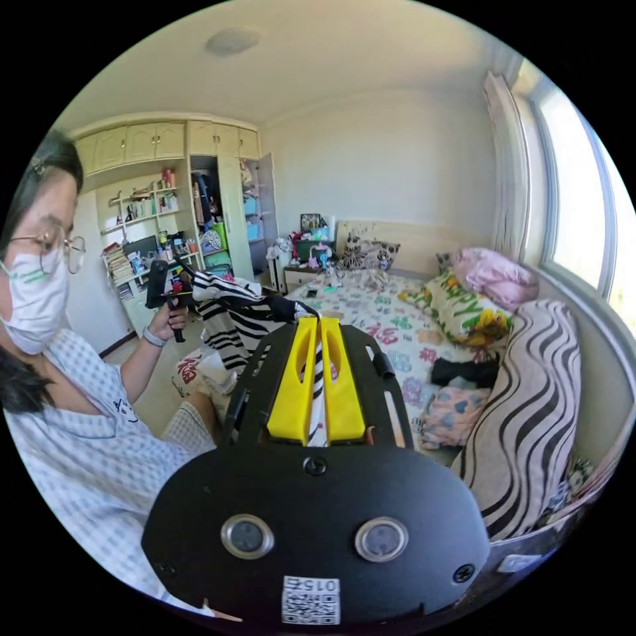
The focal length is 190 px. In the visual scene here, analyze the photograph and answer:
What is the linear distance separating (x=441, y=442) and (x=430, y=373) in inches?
13.00

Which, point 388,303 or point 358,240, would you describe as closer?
point 388,303

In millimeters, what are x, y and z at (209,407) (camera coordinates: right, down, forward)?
(-360, 285, 534)

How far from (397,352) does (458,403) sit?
0.395 m

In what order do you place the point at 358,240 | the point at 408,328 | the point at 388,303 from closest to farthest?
the point at 408,328 < the point at 388,303 < the point at 358,240

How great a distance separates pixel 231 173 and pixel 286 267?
155.6 centimetres

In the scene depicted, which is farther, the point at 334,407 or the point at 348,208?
the point at 348,208

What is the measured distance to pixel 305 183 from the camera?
6.749ft

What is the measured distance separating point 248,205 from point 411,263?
2400mm

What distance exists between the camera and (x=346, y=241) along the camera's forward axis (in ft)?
6.825

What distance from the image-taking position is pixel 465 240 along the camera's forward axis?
1.477 m

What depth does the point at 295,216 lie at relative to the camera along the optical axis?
2.337 metres

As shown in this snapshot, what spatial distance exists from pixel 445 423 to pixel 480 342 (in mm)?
590

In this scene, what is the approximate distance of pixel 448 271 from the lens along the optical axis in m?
1.297

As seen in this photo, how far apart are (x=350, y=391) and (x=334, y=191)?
251.3cm

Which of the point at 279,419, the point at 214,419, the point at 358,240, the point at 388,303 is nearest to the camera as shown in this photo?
the point at 279,419

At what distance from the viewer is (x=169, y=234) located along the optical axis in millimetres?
1821

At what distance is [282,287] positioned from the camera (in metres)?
2.369

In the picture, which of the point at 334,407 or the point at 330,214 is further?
the point at 330,214

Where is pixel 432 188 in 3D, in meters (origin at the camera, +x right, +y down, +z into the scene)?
(1.245, -1.417, 1.428)

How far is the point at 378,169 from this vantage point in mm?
1609

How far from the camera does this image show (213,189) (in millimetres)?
1897

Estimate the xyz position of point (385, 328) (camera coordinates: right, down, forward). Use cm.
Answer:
(40.1, 3.1, 102.0)
